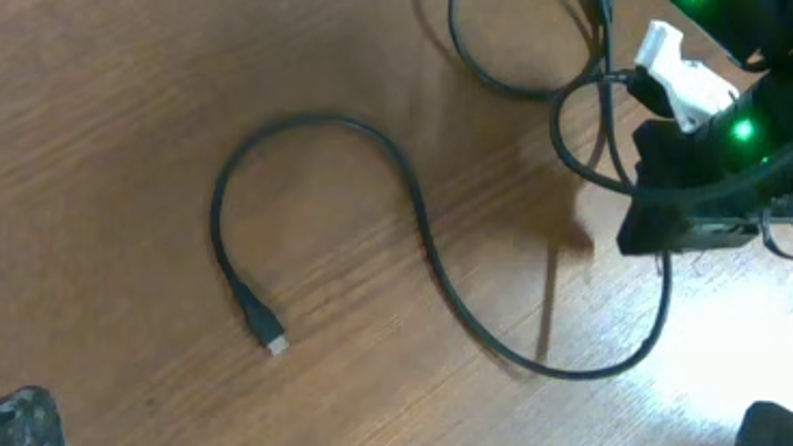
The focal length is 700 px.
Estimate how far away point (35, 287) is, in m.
0.391
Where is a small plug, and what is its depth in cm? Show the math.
Location: (263, 324)
Endpoints: (235, 282), (281, 352)
Size in pixels = √((281 - 235)² + (352 - 282)²) = 84 px
Actual size ≈ 5.0 cm
Depth = focal length · actual size / size in pixels = 700 · 5.0 / 84 = 41.7 cm
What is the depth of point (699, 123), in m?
0.419
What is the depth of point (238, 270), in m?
0.425
